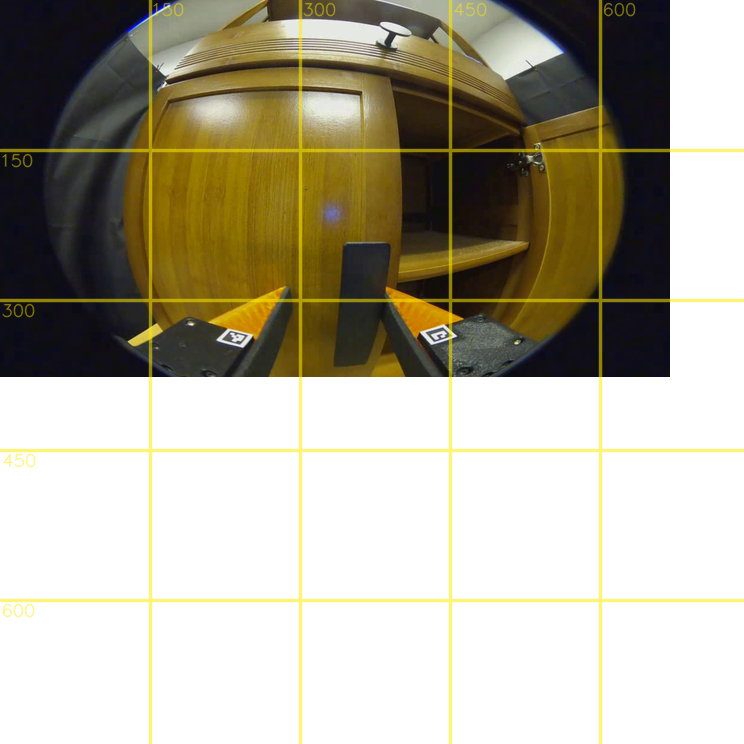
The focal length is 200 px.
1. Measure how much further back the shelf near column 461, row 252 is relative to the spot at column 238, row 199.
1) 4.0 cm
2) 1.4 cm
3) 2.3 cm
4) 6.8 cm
4
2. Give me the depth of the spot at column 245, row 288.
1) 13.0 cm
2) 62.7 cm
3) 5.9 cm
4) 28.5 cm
1
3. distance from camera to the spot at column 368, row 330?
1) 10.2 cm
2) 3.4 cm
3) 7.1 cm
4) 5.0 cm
1
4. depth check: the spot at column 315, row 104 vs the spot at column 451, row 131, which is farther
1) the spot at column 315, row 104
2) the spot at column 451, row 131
2
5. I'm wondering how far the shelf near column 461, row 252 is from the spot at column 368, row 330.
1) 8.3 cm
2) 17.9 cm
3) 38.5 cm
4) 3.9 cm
2
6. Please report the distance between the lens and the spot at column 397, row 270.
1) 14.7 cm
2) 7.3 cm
1
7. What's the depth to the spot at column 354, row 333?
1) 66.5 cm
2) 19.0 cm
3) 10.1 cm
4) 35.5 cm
3
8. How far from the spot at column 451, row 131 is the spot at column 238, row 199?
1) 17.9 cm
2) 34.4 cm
2
